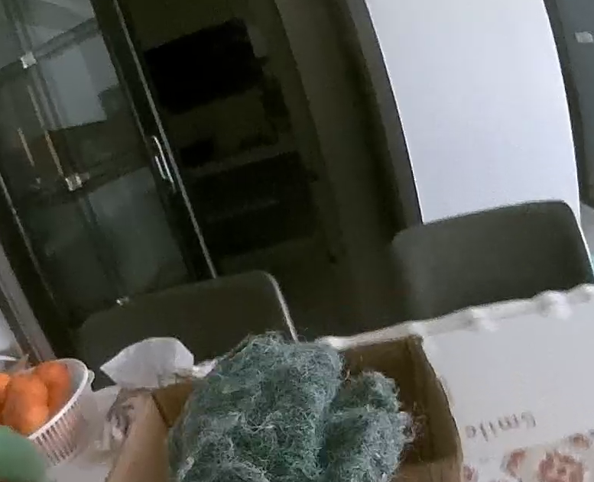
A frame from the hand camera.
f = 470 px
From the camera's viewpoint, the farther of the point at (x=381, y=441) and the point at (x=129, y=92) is the point at (x=129, y=92).
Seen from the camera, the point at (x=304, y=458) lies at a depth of 7.7cm.
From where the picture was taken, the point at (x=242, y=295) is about 71.3cm away.
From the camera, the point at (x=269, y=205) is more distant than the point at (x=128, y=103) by 22.8cm.
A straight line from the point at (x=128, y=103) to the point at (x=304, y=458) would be 160.3cm long.
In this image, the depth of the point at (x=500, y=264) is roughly 72.6cm.
